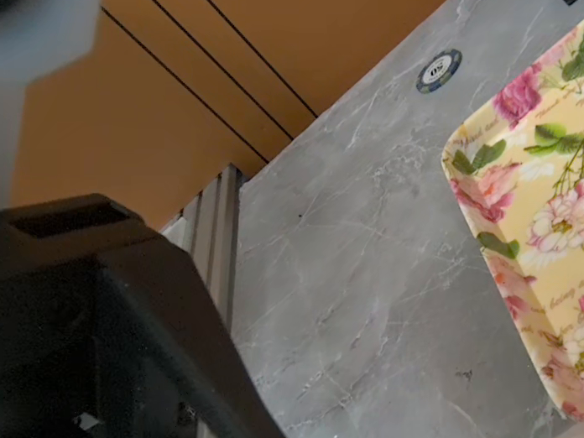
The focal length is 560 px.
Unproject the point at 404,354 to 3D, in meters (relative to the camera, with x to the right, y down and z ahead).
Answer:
(0.056, 0.063, 0.277)

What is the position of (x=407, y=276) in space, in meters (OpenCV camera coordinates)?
(0.065, 0.029, 0.315)

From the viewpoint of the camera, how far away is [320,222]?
1.414 feet

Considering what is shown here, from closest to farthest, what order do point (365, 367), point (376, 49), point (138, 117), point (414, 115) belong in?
1. point (365, 367)
2. point (414, 115)
3. point (376, 49)
4. point (138, 117)

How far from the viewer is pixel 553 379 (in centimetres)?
18.4

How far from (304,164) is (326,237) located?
120 millimetres

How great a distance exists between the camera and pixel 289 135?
2.135 feet

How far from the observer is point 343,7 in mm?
585

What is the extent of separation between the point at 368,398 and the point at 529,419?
96 millimetres

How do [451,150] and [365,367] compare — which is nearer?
[365,367]

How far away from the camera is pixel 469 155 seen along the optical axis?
0.33 m

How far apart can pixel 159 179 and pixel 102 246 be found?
0.54 metres

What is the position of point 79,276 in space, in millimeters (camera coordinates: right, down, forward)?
(-42, 13, 140)

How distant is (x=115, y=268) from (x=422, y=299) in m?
0.19

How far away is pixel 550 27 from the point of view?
35.6 cm

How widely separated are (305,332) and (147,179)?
36.4cm

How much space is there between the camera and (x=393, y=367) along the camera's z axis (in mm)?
278

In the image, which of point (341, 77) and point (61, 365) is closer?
point (61, 365)

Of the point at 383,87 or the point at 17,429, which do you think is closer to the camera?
the point at 17,429

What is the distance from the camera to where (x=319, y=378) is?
1.055 feet

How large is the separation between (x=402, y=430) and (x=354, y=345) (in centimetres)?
7.2

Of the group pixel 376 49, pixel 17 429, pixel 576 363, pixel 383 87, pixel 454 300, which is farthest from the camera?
pixel 376 49

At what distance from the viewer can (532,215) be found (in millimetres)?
260
